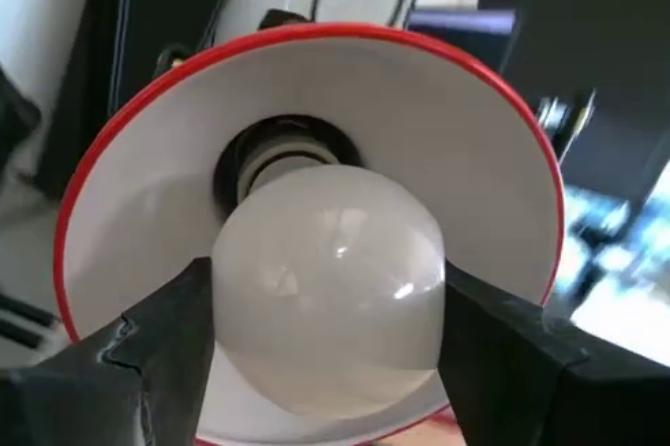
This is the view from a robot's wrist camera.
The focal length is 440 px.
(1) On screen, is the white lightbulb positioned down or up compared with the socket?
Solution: down
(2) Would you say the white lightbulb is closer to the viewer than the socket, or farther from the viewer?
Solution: closer
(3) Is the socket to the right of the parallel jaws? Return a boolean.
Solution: False
